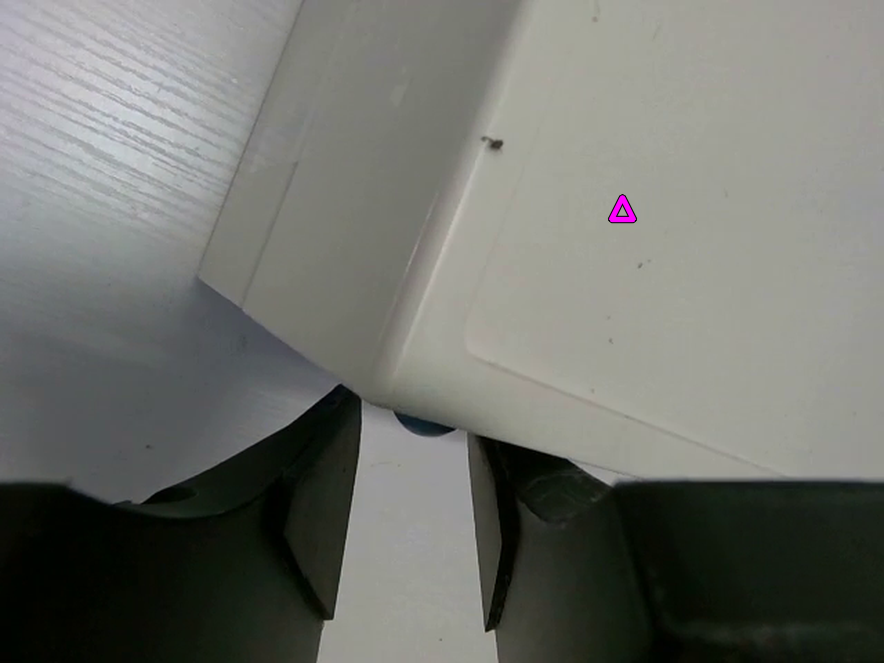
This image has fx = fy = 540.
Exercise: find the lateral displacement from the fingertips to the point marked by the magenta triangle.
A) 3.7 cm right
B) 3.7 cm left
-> A
